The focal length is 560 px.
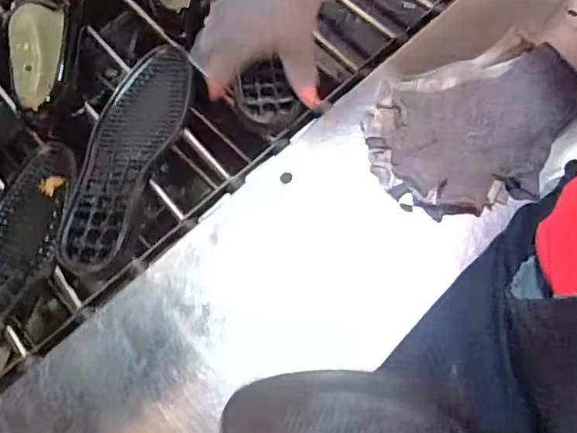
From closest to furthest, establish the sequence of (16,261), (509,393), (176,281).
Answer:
(509,393), (176,281), (16,261)

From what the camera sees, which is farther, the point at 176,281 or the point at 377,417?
the point at 176,281

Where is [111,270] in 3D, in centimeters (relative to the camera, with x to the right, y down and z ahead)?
(-17.5, 5.2, 56.6)

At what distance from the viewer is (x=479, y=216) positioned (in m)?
0.528

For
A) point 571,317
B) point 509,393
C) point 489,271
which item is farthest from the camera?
point 489,271

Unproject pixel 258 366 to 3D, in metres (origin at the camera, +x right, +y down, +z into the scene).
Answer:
(-0.026, 0.130, 0.502)

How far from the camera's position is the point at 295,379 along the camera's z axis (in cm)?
38.9

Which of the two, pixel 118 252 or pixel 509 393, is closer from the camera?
pixel 509 393

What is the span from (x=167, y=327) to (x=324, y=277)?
14.9 cm

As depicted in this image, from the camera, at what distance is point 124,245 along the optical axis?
57.3 centimetres

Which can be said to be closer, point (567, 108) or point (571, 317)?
point (571, 317)

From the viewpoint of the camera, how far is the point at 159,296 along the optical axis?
1.712ft

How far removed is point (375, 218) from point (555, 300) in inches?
8.00

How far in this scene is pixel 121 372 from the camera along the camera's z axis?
0.503 m

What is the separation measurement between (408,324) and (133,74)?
41.8cm

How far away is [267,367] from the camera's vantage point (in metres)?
0.499

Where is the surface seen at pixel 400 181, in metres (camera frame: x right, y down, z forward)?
(0.107, -0.034, 0.537)

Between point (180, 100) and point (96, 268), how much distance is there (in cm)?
21.2

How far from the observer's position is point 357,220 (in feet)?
1.803

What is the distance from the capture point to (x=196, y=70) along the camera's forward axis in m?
0.654

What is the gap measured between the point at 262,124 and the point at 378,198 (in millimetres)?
151

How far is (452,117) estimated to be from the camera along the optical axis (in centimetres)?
54.8

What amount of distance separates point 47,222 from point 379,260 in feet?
1.153
